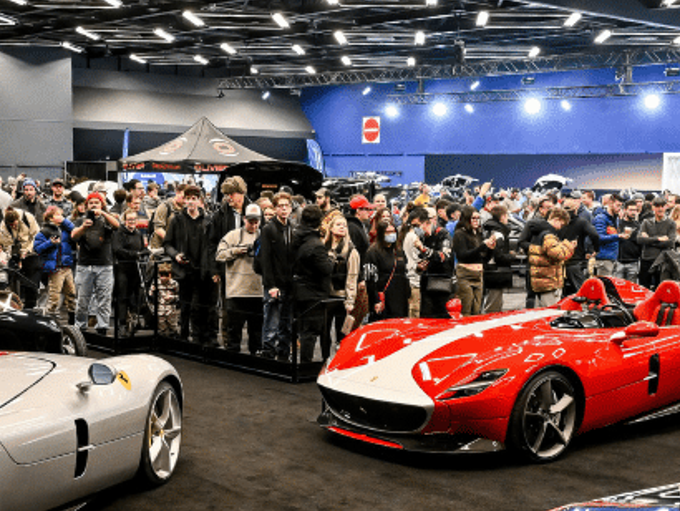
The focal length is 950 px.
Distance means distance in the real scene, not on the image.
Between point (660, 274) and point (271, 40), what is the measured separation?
62.6 feet

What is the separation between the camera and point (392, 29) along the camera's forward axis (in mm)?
26779

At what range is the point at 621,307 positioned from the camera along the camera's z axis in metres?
6.84

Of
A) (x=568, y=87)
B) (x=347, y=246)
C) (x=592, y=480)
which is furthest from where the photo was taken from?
(x=568, y=87)

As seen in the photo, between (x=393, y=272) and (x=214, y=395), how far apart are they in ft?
8.25

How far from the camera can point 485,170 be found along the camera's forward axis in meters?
37.6

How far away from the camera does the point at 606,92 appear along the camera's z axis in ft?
107

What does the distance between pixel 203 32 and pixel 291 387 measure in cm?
2035

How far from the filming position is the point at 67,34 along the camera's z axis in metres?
27.3

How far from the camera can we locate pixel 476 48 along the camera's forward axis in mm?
31189

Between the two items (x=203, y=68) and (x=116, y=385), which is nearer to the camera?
(x=116, y=385)

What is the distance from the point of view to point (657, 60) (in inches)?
1183

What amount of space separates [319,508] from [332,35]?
23585 mm

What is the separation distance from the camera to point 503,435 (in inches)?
225

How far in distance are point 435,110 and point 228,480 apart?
3415 centimetres

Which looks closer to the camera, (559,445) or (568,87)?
(559,445)

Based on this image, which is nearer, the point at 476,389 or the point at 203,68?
the point at 476,389

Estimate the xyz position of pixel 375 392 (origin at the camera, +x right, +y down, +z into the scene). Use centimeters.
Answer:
(22, 85, 586)

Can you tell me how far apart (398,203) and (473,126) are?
44.3ft

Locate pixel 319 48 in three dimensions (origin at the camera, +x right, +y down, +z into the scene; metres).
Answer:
(-0.69, -6.47, 30.43)

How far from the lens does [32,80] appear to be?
1160 inches

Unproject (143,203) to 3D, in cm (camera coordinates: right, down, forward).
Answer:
(-326, -86, 1562)

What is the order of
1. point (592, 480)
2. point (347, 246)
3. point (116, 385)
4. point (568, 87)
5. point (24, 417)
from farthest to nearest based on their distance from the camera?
point (568, 87)
point (347, 246)
point (592, 480)
point (116, 385)
point (24, 417)
